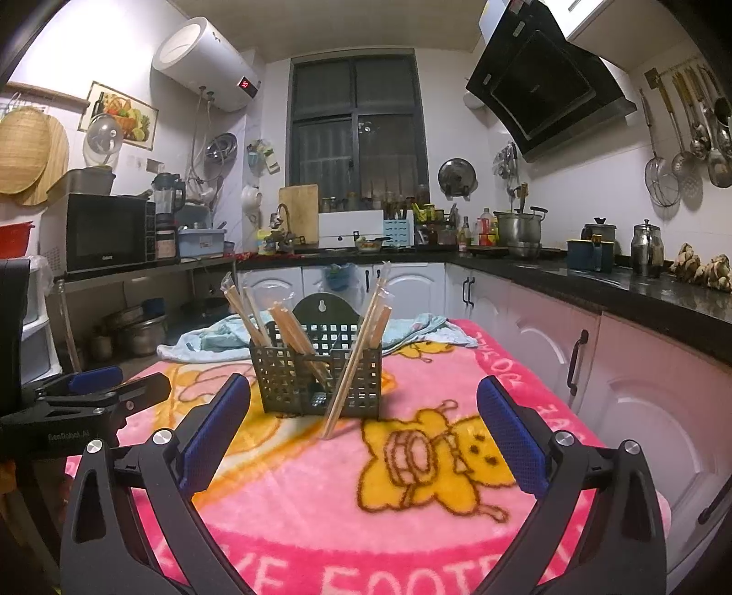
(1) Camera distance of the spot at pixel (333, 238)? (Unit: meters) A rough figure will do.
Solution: About 2.13 m.
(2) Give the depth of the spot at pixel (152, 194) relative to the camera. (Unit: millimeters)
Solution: About 895 mm.
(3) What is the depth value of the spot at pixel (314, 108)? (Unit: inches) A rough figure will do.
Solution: About 82 in.
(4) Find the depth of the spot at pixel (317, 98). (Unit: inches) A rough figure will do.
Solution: About 81 in.
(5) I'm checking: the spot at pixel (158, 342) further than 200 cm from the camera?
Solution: No.
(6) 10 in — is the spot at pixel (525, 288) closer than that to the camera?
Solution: No.
